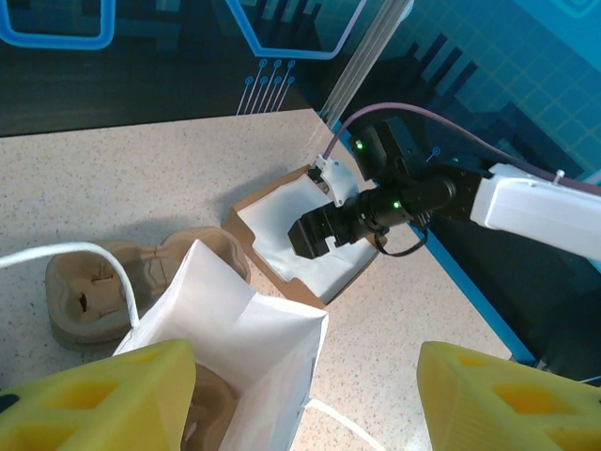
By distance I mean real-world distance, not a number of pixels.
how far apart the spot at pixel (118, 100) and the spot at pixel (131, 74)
0.049m

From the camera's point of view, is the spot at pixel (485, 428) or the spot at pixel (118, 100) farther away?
the spot at pixel (118, 100)

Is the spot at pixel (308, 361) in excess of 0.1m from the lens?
yes

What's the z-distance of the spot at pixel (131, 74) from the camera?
0.566m

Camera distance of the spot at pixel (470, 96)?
0.709m

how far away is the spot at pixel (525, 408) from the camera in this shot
0.070m

